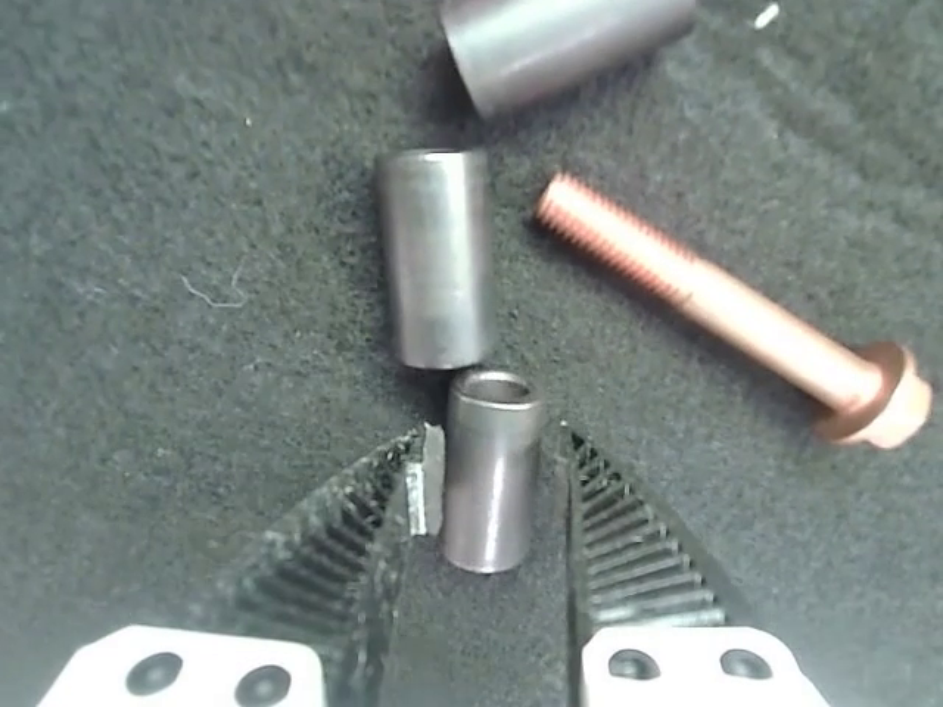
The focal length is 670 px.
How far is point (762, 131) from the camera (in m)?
0.118
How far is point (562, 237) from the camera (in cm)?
12.4
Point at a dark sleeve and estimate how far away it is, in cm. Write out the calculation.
Pixel: (489, 488)
Edge pixels: (486, 574), (499, 369)
Apparent size = √((499 - 486)² + (574 - 369)²) = 205 px
Actual size ≈ 3.8 cm
Depth = focal length · actual size / apparent size = 670 · 3.8 / 205 = 12.4 cm
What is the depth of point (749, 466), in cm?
13.8
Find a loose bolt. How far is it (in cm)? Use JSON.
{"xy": [722, 310], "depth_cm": 11.9}
